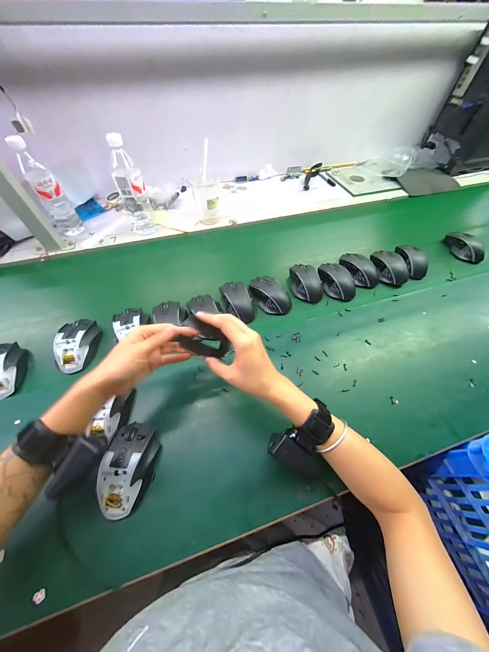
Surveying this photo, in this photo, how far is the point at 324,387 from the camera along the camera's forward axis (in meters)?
0.42

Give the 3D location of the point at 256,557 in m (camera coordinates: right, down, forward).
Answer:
(0.019, 0.360, 0.352)

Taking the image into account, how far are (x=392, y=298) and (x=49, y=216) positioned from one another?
90.1 cm

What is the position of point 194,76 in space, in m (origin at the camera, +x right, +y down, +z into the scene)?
(-0.140, -0.708, 0.640)

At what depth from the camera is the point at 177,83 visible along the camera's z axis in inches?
25.23

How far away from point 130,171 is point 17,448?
0.59 meters

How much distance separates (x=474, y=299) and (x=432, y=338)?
193 mm

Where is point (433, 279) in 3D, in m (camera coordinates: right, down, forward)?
(0.494, -0.120, 0.588)

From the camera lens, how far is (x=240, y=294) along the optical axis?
503 millimetres

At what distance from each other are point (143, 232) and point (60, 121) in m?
0.32

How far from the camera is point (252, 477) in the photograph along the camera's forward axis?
1.122 feet

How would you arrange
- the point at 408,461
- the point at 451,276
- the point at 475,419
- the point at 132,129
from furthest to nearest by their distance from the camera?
1. the point at 132,129
2. the point at 451,276
3. the point at 475,419
4. the point at 408,461

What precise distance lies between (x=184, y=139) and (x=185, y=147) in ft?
0.07

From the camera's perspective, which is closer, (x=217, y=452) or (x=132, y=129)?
(x=217, y=452)

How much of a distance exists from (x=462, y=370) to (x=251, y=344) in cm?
45.5

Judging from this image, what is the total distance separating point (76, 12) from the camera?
0.52m

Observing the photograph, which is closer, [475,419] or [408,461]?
[408,461]

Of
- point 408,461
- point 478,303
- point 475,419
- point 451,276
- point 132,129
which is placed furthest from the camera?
point 132,129

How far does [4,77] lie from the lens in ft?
1.56

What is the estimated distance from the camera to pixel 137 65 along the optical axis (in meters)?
0.59

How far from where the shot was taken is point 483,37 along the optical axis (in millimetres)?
698

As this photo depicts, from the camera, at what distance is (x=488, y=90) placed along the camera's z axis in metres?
0.72

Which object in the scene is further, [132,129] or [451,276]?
[132,129]
